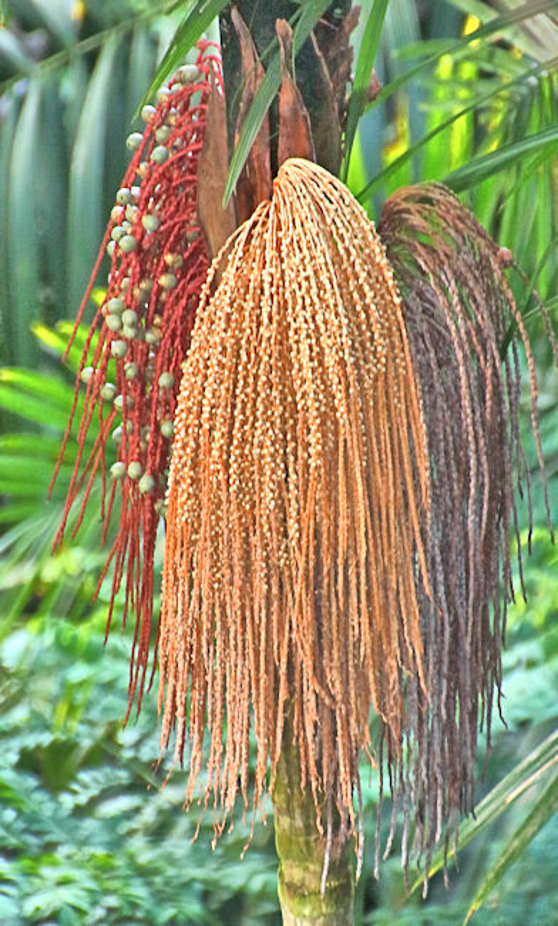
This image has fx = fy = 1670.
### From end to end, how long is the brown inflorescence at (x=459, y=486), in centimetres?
62

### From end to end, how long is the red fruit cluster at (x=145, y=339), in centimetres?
66

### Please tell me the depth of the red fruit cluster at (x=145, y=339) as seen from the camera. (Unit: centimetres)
164

